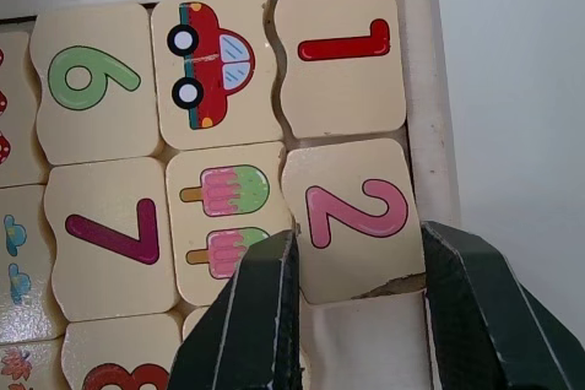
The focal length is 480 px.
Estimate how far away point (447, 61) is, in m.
0.116
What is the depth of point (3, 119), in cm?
11.2
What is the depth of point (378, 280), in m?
0.103
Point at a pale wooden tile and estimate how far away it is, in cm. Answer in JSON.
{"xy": [92, 55], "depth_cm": 11.2}
